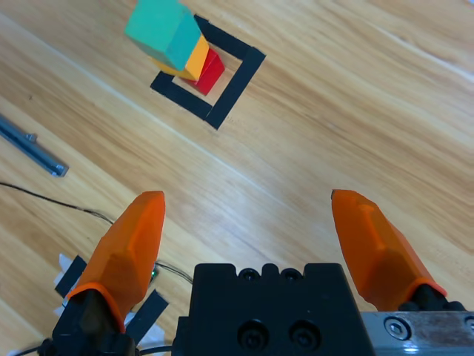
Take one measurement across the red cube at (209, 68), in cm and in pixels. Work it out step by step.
Real size ≈ 4.2 cm
Opposite edges: (194, 88), (219, 57)
Size in the image = √((219 − 194)² + (88 − 57)²) = 40 px
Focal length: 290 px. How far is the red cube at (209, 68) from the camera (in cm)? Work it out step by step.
Distance = focal length × real size / size in the image = 290 × 4.2 / 40 = 30.4 cm
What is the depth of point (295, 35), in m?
0.328
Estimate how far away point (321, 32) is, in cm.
32.4
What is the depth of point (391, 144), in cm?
31.1
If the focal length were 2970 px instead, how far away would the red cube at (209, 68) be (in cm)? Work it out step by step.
Distance = focal length × real size / size in the image = 2970 × 4.2 / 40 = 311.9 cm
